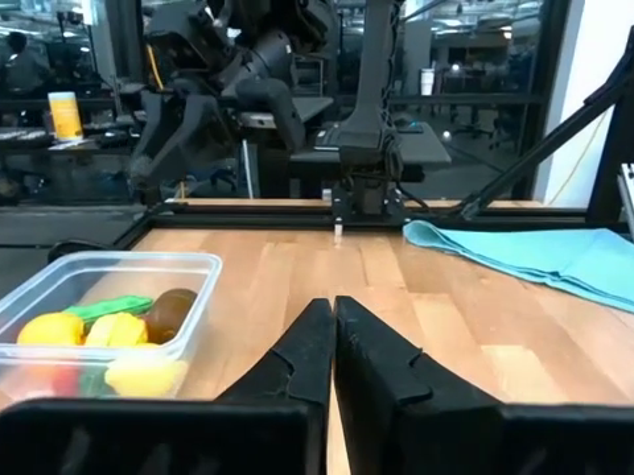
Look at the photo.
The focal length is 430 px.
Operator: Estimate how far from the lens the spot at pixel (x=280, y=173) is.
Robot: The distance between the lens and the spot at pixel (x=280, y=173) is 0.999 m.
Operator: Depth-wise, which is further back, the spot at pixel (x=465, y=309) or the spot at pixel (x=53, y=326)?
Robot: Given the spot at pixel (x=465, y=309) and the spot at pixel (x=53, y=326), the farther one from the lens is the spot at pixel (x=465, y=309).
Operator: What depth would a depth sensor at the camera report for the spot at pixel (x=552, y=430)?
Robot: Seen from the camera, the spot at pixel (x=552, y=430) lies at a depth of 0.036 m.
